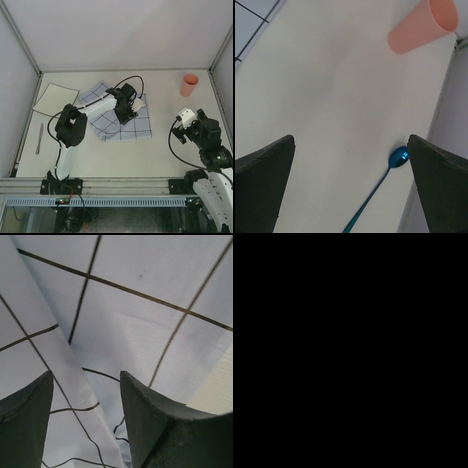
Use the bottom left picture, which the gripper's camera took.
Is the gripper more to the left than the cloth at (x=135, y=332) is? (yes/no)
yes
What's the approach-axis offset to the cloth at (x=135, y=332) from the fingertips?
32 mm
